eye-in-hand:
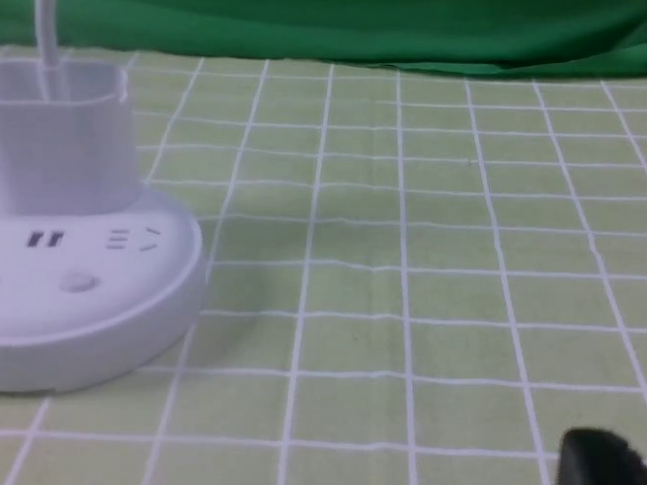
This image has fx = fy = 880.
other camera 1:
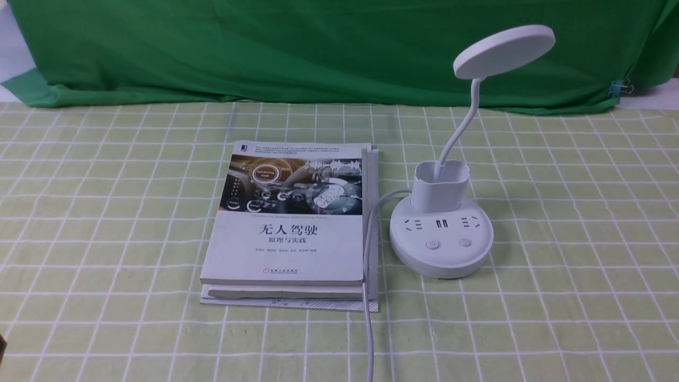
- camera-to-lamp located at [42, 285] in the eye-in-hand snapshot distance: 14.1 inches.
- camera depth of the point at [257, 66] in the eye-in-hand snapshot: 24.9 inches.
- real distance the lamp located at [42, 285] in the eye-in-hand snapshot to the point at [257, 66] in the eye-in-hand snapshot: 12.5 inches.
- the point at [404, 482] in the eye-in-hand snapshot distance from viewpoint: 12.4 inches.
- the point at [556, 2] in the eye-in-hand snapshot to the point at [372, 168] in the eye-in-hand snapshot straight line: 9.8 inches.
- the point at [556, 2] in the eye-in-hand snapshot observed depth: 26.1 inches.
